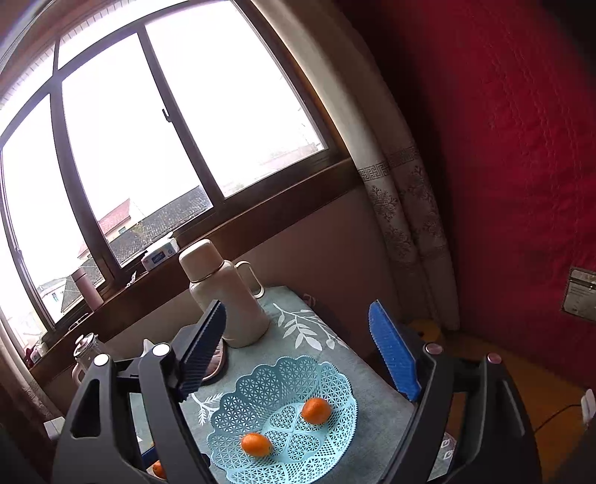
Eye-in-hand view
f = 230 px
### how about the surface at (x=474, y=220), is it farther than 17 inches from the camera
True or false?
True

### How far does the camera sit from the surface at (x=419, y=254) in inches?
About 33 inches

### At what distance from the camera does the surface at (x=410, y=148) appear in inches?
About 28 inches

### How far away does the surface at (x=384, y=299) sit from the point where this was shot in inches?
About 39 inches

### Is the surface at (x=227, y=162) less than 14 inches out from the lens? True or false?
False

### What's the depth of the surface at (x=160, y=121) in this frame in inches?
About 28 inches

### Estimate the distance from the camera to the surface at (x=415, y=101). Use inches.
About 26 inches

